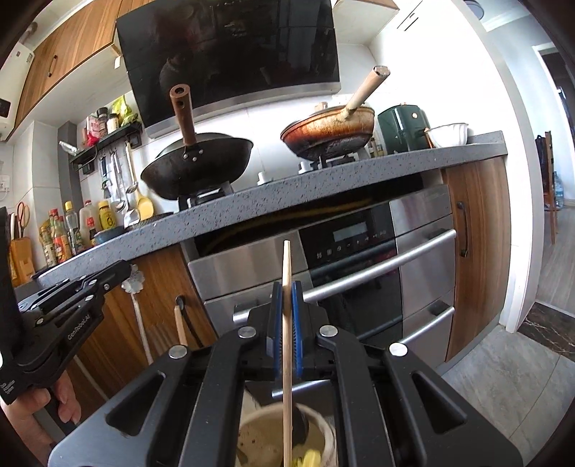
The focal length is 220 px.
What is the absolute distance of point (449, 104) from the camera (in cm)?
61.1

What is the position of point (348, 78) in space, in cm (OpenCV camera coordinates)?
(33.1, -81.2, 89.7)

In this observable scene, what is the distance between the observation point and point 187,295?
0.360m

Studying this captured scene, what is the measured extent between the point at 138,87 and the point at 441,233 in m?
1.138

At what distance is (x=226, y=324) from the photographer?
37.8 cm

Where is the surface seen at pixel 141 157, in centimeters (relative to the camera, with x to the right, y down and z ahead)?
(-64.2, -34.9, 79.7)

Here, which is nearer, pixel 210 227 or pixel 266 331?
pixel 266 331

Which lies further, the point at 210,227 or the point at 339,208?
the point at 339,208

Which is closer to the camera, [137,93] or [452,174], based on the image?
[452,174]

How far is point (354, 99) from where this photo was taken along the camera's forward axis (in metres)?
0.431

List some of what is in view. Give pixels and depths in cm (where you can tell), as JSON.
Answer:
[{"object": "cream utensil holder", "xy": [325, 437]}, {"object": "wooden handle", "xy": [180, 325], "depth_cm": 35.1}, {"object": "white flower-topped utensil", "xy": [138, 316]}, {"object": "thin wooden stick", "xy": [286, 323]}]

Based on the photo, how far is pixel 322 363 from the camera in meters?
0.066

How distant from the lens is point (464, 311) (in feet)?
1.623

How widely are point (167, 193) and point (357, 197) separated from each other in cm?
48.3

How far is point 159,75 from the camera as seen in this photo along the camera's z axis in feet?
1.939

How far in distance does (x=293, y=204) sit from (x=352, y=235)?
133mm

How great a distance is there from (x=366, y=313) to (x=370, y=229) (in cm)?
18.0

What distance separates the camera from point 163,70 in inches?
22.94
